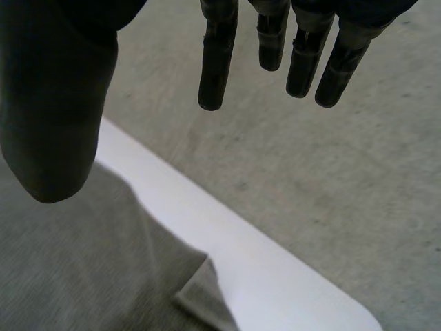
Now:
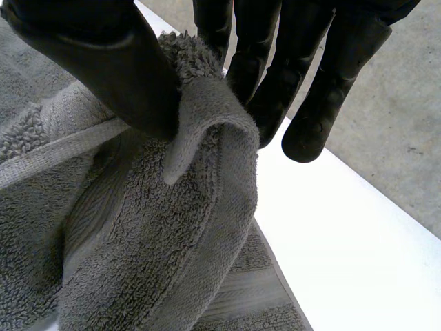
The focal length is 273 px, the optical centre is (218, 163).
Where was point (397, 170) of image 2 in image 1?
[309, 239]
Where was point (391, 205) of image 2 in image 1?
[308, 271]
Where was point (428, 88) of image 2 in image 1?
[320, 174]
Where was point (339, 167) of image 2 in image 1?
[263, 242]
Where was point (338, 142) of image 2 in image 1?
[260, 218]
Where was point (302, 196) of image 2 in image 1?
[234, 282]
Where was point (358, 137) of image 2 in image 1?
[275, 213]
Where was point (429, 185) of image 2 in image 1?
[333, 250]
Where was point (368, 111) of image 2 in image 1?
[280, 191]
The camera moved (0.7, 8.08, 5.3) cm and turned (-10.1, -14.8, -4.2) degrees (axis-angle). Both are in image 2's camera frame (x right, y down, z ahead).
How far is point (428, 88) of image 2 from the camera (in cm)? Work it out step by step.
Same point in image 1: (320, 174)
Lens distortion: small
Corrected for the turn = (320, 174) rotated by (10.1, 14.8, 4.2) degrees = (413, 135)
Disparity in y = 135 - 88 = 47 px
Pixels from centre = 135 - 163 = -28 px
Depth = (focal length * move down - pixels from centre * move ahead) / disparity = (273 * 8.08 - (-28) * 5.3) / 47 = (2205.84 - (-148.4)) / 47 = 2354.24 / 47 = 50.1 cm
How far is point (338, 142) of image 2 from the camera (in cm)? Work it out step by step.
Same point in image 1: (260, 218)
Lens distortion: small
Corrected for the turn = (260, 218) rotated by (10.1, 14.8, 4.2) degrees = (333, 177)
Disparity in y = 177 - 142 = 35 px
Pixels from centre = 177 - 163 = 14 px
Depth = (focal length * move down - pixels from centre * move ahead) / disparity = (273 * 8.08 - 14 * 5.3) / 35 = (2205.84 - 74.2) / 35 = 2131.64 / 35 = 60.9 cm
